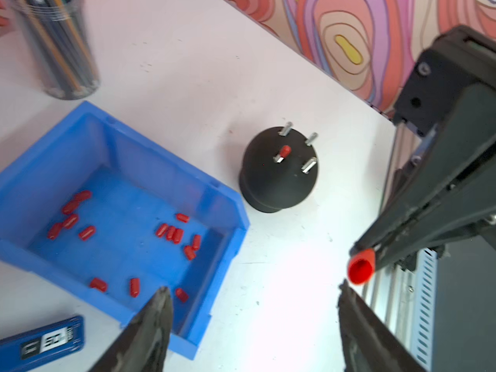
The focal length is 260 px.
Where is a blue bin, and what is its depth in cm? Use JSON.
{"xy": [92, 153], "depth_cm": 34.2}
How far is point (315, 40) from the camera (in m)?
0.70
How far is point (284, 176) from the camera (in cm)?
35.7
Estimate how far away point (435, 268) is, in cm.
48.2
